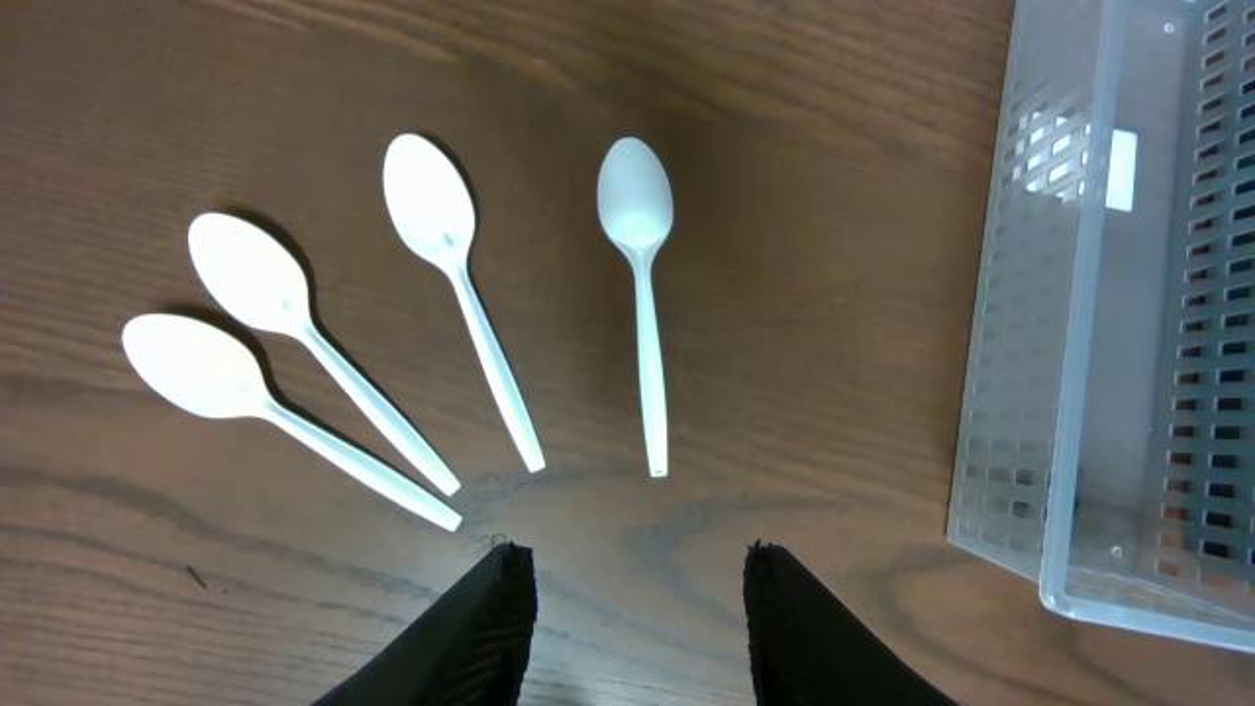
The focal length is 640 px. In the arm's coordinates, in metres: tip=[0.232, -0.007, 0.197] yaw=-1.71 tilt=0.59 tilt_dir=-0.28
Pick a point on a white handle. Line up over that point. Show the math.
White handle: pixel (381, 479)
Where the gripper would land: (586, 482)
Gap right in the image ≈ -0.094 m
Gap up in the image ≈ 0.001 m
Image right, in the arm's axes = (cos(yaw), sin(yaw)) = (cos(-1.71), sin(-1.71)) = (-0.139, -0.990)
Image up, in the arm's axes = (-sin(yaw), cos(yaw)) = (0.990, -0.139)
Move = gap right × image right + gap up × image up = -0.094 × (-0.139, -0.990) + 0.001 × (0.990, -0.139) = (0.014, 0.093) m
New position = tip + move = (0.232, -0.007) + (0.014, 0.093) = (0.246, 0.086) m
Length of the move = √(0.014² + 0.093²) = 0.094 m
Lined up before the move (within 0.02 m)? 0.094 ≥ 0.02, so no
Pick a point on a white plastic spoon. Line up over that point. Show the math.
White plastic spoon: pixel (250, 271)
Where the gripper would land: (586, 482)
Gap right in the image ≈ -0.158 m
Gap up in the image ≈ 0.095 m
Image right, in the arm's axes = (cos(yaw), sin(yaw)) = (cos(-1.71), sin(-1.71)) = (-0.139, -0.990)
Image up, in the arm's axes = (-sin(yaw), cos(yaw)) = (0.990, -0.139)
Move = gap right × image right + gap up × image up = -0.158 × (-0.139, -0.990) + 0.095 × (0.990, -0.139) = (0.116, 0.143) m
New position = tip + move = (0.232, -0.007) + (0.116, 0.143) = (0.348, 0.136) m
Length of the move = √(0.116² + 0.143²) = 0.184 m
Lined up before the move (within 0.02 m)? 0.184 ≥ 0.02, so no
